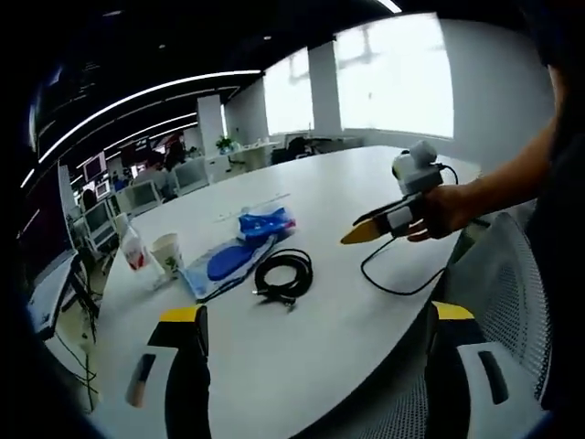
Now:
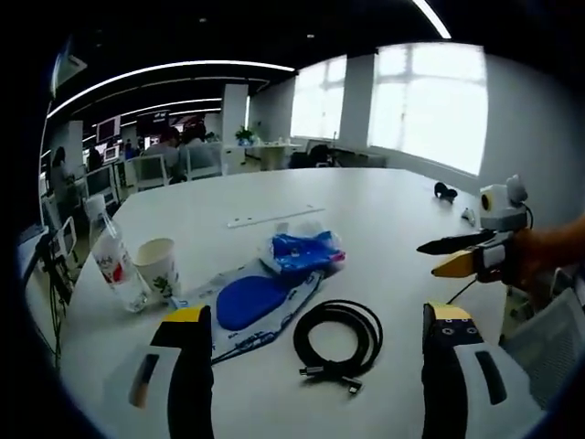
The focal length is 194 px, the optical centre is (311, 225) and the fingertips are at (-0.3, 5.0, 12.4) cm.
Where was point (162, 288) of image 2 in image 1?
[171, 265]
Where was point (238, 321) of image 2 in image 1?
[220, 274]
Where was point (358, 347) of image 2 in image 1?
[296, 277]
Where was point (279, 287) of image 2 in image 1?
[246, 250]
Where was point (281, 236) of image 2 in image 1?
[245, 216]
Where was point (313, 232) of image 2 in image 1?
[271, 210]
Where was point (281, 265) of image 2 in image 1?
[245, 234]
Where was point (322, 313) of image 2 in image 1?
[273, 260]
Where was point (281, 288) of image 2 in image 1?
[248, 250]
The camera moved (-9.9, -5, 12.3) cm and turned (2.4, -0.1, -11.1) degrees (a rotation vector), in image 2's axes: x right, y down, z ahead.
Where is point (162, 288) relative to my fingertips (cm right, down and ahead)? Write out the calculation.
Same point in image 1: (171, 265)
Lens distortion: too large to triangulate
Estimated depth ~ 20.2 cm
Right of the camera ~ -21.0 cm
Down from the camera ~ 8.8 cm
Offset = (right, down, depth) - fingertips = (-21.0, 8.8, 20.2) - (-0.3, 5.0, 12.4) = (-20.7, 3.8, 7.8) cm
Between the fingers? no
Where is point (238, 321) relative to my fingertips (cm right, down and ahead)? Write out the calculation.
Same point in image 1: (220, 274)
Lens distortion: too large to triangulate
Estimated depth ~ 21.1 cm
Right of the camera ~ -9.3 cm
Down from the camera ~ 12.1 cm
Offset = (right, down, depth) - fingertips = (-9.3, 12.1, 21.1) - (-0.3, 5.0, 12.4) = (-9.0, 7.1, 8.7) cm
Between the fingers? no
